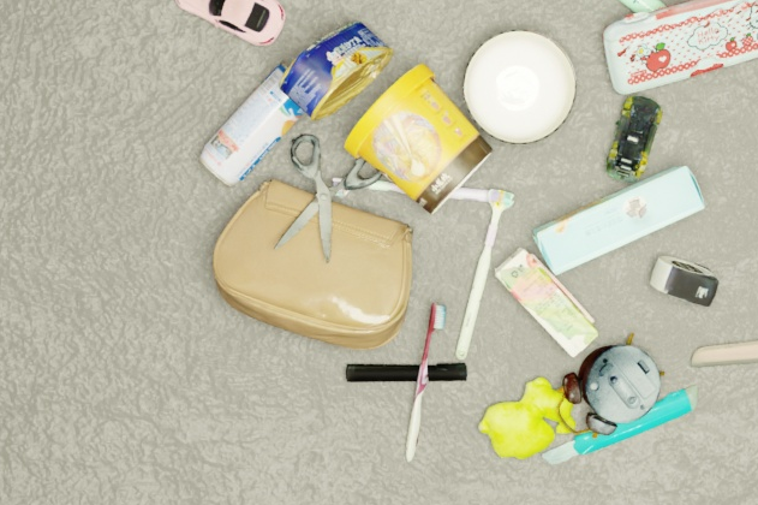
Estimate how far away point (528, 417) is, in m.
1.18
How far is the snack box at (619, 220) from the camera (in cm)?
115.7
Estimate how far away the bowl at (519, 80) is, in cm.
114.9
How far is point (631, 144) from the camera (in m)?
1.15
